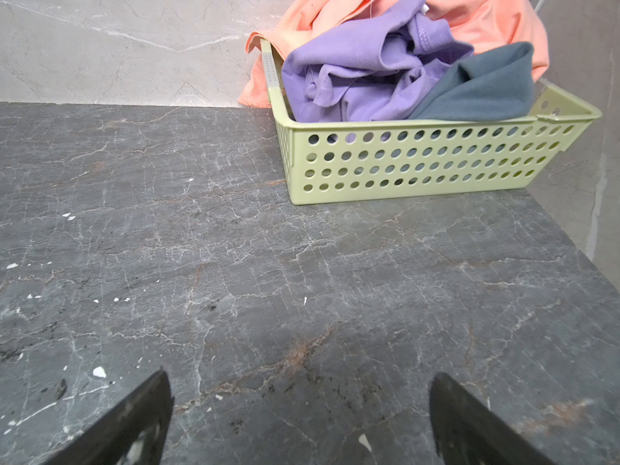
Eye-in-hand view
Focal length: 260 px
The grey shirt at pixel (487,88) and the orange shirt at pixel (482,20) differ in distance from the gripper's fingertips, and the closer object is the grey shirt.
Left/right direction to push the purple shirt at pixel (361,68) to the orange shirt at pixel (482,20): right.
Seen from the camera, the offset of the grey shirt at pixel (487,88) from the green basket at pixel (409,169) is 4.5 centimetres to the right, 5.0 centimetres up and 4.2 centimetres back.
